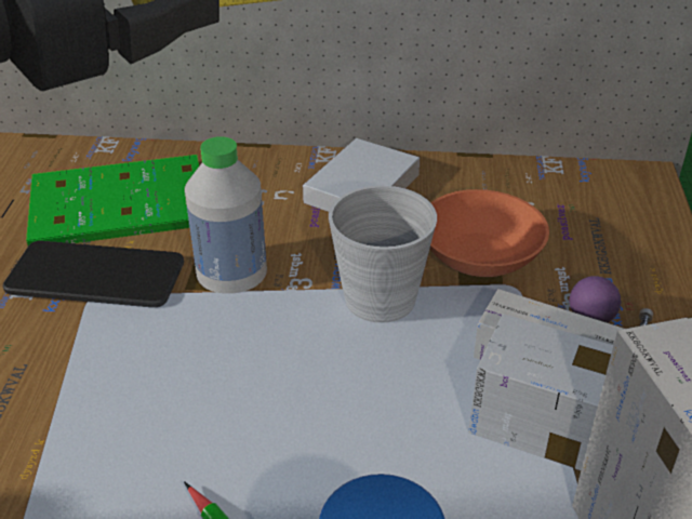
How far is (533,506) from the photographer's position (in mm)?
623

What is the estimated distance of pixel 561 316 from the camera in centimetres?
71.8

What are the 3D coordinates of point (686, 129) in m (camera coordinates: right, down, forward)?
(0.364, -0.139, 0.951)

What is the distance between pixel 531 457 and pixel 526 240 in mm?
249

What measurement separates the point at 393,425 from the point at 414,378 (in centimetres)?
5.3

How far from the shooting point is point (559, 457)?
0.65 m

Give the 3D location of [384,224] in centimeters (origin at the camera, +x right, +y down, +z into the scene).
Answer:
(3.4, -3.1, 78.9)

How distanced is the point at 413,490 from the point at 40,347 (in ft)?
1.32

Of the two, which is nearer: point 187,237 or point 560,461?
point 560,461

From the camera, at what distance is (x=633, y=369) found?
1.661 feet

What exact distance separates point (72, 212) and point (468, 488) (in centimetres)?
48.7

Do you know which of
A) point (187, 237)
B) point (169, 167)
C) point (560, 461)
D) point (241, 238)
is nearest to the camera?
point (560, 461)

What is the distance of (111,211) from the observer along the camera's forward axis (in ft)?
2.91

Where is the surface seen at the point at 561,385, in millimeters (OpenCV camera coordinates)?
(150, 87, 617)

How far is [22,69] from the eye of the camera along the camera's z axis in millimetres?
488

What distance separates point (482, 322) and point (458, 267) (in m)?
0.09

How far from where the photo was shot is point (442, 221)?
0.86 meters

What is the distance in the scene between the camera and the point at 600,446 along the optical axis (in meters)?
0.56

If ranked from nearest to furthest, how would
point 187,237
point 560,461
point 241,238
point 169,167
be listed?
1. point 560,461
2. point 241,238
3. point 187,237
4. point 169,167

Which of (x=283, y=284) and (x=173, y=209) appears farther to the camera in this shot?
(x=173, y=209)

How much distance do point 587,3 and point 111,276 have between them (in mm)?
528

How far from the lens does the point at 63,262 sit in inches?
32.46

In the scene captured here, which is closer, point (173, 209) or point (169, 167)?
point (173, 209)
